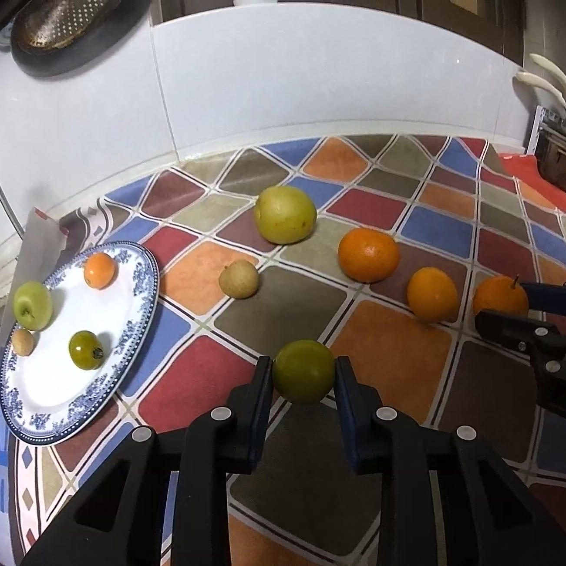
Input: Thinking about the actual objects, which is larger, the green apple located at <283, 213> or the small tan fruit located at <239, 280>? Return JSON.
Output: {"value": "green apple"}
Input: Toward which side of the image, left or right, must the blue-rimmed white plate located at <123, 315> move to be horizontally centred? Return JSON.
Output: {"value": "right"}
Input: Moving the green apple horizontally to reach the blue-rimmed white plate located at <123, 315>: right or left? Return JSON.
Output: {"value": "left"}
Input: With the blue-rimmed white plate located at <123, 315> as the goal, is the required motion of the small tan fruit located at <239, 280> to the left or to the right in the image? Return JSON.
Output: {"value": "left"}
